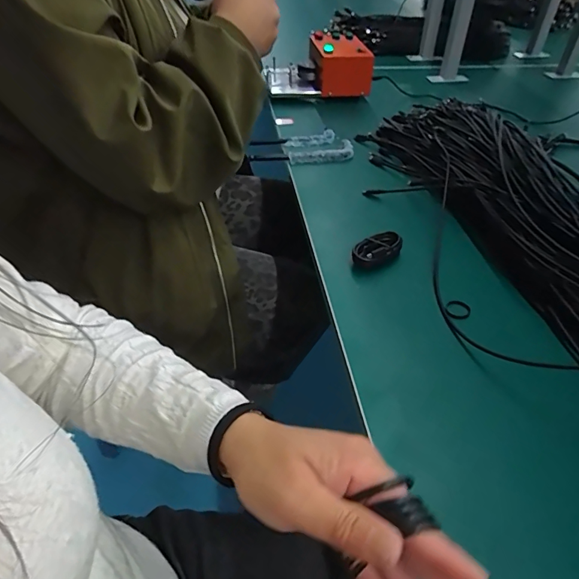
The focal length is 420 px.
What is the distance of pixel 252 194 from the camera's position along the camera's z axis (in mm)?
856

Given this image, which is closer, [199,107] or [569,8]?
[199,107]

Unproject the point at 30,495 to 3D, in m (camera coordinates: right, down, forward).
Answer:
(-0.099, 0.080, 0.165)

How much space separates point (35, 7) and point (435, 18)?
1005 millimetres

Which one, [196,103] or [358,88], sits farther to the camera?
[358,88]

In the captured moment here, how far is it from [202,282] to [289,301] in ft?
0.495

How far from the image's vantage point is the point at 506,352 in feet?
1.220

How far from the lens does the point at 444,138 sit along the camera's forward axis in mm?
647

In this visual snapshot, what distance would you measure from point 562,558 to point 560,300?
0.824ft

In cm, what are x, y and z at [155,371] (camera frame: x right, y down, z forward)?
(-9.2, 5.7, 29.2)

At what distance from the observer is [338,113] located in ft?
2.795

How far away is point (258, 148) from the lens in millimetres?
716

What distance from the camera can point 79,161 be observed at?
1.571ft

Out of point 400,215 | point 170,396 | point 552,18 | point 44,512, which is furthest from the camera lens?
point 552,18

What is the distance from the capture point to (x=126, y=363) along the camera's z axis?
305 mm

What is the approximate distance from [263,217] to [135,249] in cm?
31.0

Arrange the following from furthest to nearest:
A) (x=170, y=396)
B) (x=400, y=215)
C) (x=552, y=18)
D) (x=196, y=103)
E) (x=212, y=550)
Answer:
(x=552, y=18), (x=400, y=215), (x=196, y=103), (x=212, y=550), (x=170, y=396)

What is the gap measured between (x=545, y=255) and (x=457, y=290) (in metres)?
0.100

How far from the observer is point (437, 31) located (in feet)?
3.532

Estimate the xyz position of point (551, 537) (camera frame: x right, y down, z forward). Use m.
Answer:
(0.251, 0.239, 0.368)

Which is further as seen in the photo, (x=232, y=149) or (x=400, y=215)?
(x=400, y=215)

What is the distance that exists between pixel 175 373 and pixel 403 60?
1119mm

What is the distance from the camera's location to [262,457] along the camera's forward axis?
215mm
